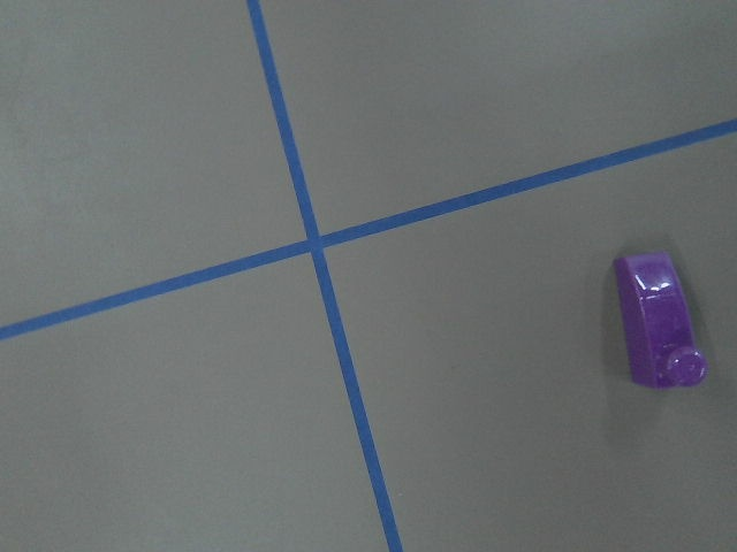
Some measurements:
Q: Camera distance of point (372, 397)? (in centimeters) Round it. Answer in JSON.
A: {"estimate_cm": 41}
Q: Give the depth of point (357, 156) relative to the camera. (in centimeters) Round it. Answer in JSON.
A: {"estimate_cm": 42}
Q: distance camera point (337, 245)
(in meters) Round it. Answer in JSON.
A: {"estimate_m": 0.42}
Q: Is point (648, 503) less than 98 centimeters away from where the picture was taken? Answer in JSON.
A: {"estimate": true}
